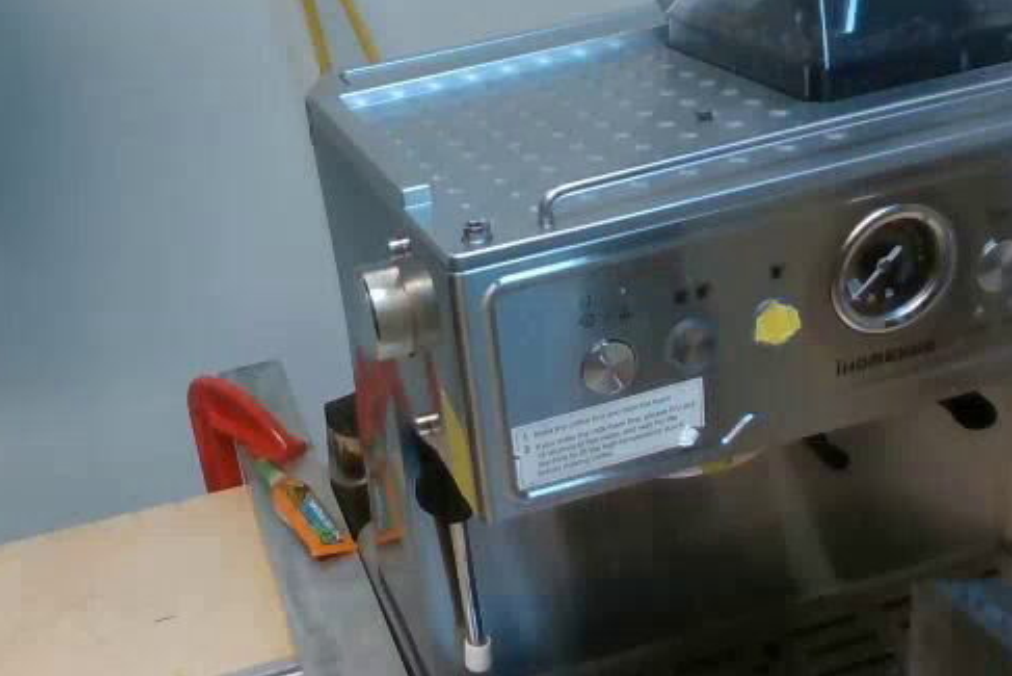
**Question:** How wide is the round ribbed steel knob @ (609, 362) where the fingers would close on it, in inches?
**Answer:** Close to 0.7 in.

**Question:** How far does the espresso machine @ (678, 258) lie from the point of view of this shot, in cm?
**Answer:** Close to 40.4 cm.

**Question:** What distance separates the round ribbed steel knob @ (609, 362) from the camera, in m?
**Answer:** It's 0.415 m away.

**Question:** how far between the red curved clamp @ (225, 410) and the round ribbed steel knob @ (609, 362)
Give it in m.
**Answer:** Roughly 0.497 m in a straight line.

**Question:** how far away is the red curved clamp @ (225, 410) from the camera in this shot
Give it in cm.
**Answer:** About 87.8 cm from the camera.

